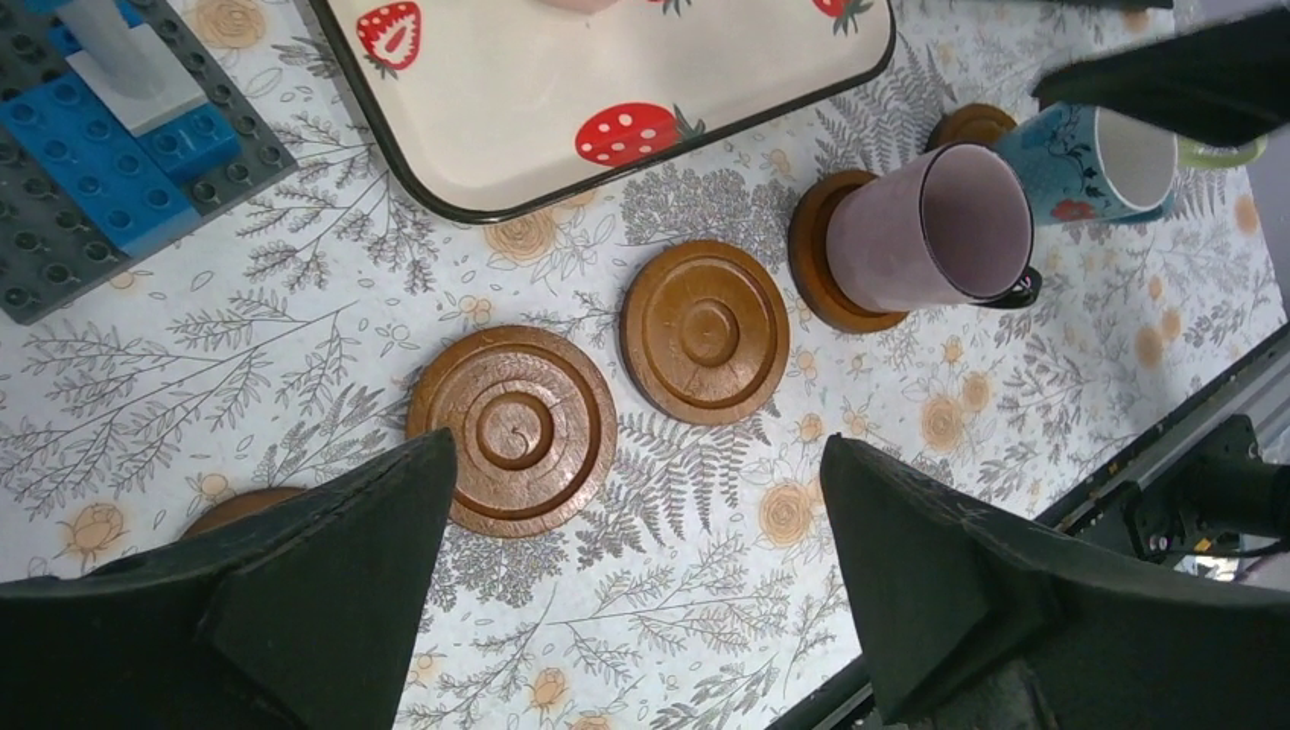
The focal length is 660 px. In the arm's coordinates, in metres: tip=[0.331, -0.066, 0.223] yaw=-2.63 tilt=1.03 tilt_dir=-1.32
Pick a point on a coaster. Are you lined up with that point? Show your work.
Coaster: pixel (513, 388)
Where the gripper would land if it went straight down: (487, 444)
Offset right in the picture: about 0.012 m
Offset up in the picture: about 0.029 m
Picture right, in the arm's axes = (cos(yaw), sin(yaw)) = (cos(-2.63), sin(-2.63)) = (-0.872, -0.490)
Picture up, in the arm's axes = (-sin(yaw), cos(yaw)) = (0.490, -0.872)
Move = offset right * picture right + offset up * picture up = 0.012 * (-0.872, -0.490) + 0.029 * (0.490, -0.872) = (0.004, -0.031) m
Goal = tip + move = (0.331, -0.066) + (0.004, -0.031) = (0.335, -0.097) m
Distance to move = sqrt(0.004^2 + (-0.031)^2) = 0.031 m
Lined up (within 0.02 m)? 0.031 >= 0.02, so no
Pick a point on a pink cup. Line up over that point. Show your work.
Pink cup: pixel (902, 247)
Where the gripper would land if it went straight down: (487, 444)
Offset right in the picture: about 0.208 m
Offset up in the picture: about 0.107 m
Picture right, in the arm's axes = (cos(yaw), sin(yaw)) = (cos(-2.63), sin(-2.63)) = (-0.872, -0.490)
Picture up, in the arm's axes = (-sin(yaw), cos(yaw)) = (0.490, -0.872)
Move = offset right * picture right + offset up * picture up = 0.208 * (-0.872, -0.490) + 0.107 * (0.490, -0.872) = (-0.129, -0.195) m
Goal = tip + move = (0.331, -0.066) + (-0.129, -0.195) = (0.202, -0.261) m
Distance to move = sqrt((-0.129)^2 + (-0.195)^2) = 0.234 m
Lined up before the move (within 0.02 m)? 0.234 >= 0.02, so no
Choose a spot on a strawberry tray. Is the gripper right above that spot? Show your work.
Strawberry tray: pixel (525, 98)
Where the gripper would land if it went straight down: (487, 444)
Offset right in the picture: about 0.014 m
Offset up in the picture: about 0.187 m
Picture right, in the arm's axes = (cos(yaw), sin(yaw)) = (cos(-2.63), sin(-2.63)) = (-0.872, -0.490)
Picture up, in the arm's axes = (-sin(yaw), cos(yaw)) = (0.490, -0.872)
Move = offset right * picture right + offset up * picture up = 0.014 * (-0.872, -0.490) + 0.187 * (0.490, -0.872) = (0.079, -0.170) m
Goal = tip + move = (0.331, -0.066) + (0.079, -0.170) = (0.410, -0.236) m
Distance to move = sqrt(0.079^2 + (-0.170)^2) = 0.187 m
Lined up (within 0.02 m)? 0.187 >= 0.02, so no
